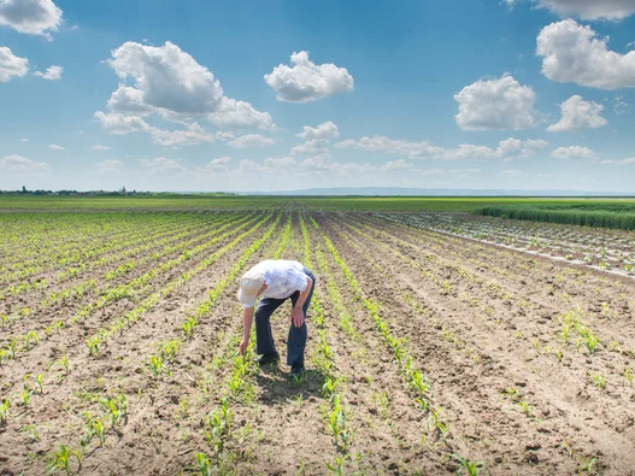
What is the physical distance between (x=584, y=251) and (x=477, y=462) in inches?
678

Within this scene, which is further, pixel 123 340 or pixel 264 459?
pixel 123 340

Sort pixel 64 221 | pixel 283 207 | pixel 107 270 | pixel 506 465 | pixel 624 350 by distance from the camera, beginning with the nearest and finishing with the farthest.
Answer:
1. pixel 506 465
2. pixel 624 350
3. pixel 107 270
4. pixel 64 221
5. pixel 283 207

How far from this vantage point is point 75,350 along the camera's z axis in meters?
7.21

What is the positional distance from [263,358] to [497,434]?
3.29 m

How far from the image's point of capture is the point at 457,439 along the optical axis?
4.54 meters

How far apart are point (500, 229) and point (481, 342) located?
24.1 m

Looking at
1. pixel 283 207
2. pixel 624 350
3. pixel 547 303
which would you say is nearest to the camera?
pixel 624 350

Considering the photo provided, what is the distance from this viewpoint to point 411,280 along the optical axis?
1231cm

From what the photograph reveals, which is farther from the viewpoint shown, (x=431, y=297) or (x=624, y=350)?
(x=431, y=297)

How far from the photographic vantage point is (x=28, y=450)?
4472mm

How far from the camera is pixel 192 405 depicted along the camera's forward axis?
535 centimetres

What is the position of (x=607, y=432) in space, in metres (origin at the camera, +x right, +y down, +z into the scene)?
(3.09, 2.07, 4.53)

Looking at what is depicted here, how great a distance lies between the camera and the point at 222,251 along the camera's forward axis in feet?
59.4

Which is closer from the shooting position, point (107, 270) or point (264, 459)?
point (264, 459)

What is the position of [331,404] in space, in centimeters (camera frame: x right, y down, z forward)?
(18, 202, 529)

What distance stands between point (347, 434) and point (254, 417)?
43.6 inches

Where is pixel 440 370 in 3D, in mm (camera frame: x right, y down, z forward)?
(1791, 1930, 6288)

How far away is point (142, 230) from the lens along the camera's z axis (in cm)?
2759

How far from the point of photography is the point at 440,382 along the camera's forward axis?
5890mm

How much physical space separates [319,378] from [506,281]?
25.6ft

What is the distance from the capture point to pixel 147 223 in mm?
33643

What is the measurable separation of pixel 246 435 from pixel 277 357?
1878 mm
